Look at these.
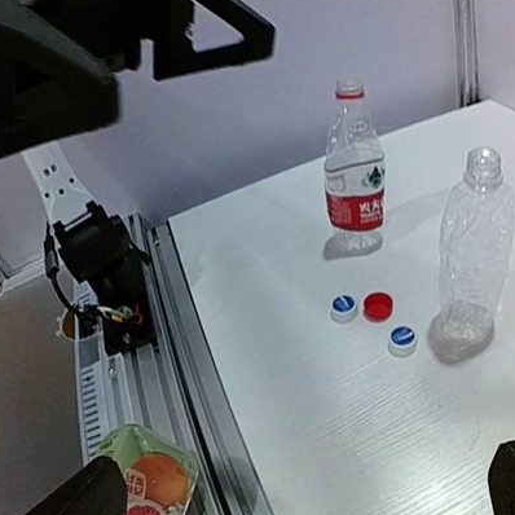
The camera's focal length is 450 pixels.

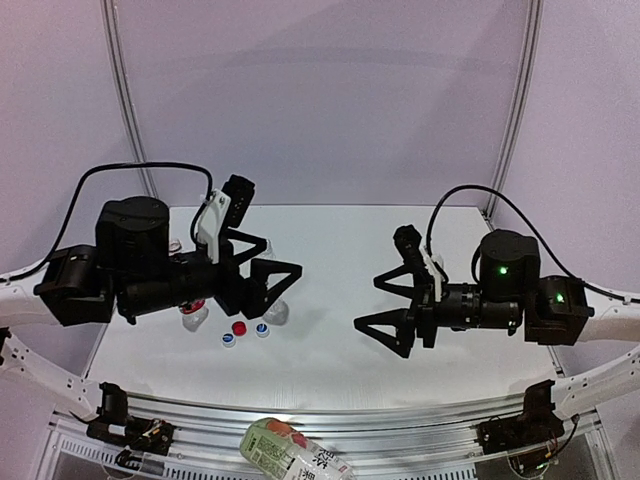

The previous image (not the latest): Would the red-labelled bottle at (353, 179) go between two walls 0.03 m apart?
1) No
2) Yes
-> 1)
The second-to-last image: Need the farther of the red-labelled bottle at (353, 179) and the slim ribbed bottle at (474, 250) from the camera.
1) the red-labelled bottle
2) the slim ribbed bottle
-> 1)
